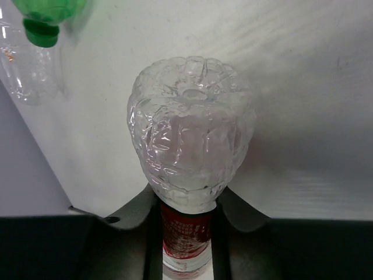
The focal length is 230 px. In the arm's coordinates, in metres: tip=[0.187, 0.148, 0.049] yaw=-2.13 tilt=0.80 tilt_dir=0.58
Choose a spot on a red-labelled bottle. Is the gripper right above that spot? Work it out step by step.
Red-labelled bottle: at (189, 140)
Spot straight below the gripper: (223, 147)
Gap right in the image ≈ 0.031 m (measured parallel to the ground, though from here the point appears left of the landing spot)
Gap up in the image ≈ 0.052 m
Image right, in the arm's axes = (cos(yaw), sin(yaw)) = (cos(-2.13), sin(-2.13)) = (-0.531, -0.848)
Image up, in the arm's axes = (-sin(yaw), cos(yaw)) = (0.848, -0.531)
Move = gap right * image right + gap up * image up = 0.031 * (-0.531, -0.848) + 0.052 * (0.848, -0.531) = (0.028, -0.054) m
Target = tip + move = (0.187, 0.148) + (0.028, -0.054) = (0.215, 0.094) m
Length of the move = sqrt(0.028^2 + (-0.054)^2) = 0.061 m
Lined up (within 0.02 m)? 0.061 >= 0.02, so no
